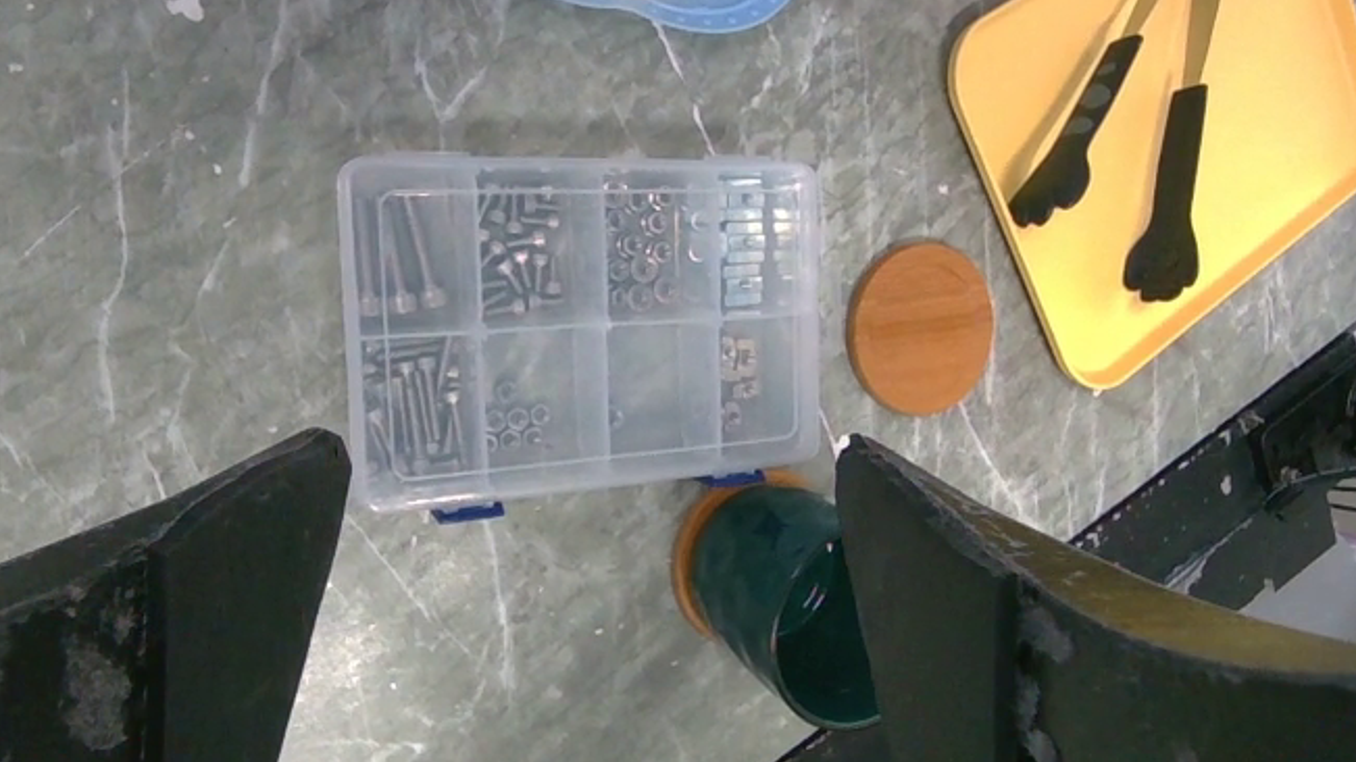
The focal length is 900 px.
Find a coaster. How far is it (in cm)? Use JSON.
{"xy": [921, 305], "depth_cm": 46.7}
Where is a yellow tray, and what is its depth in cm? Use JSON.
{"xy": [1296, 109], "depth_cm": 56.2}
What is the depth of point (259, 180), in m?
0.36
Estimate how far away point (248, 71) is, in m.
0.35
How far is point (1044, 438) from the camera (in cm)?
51.1
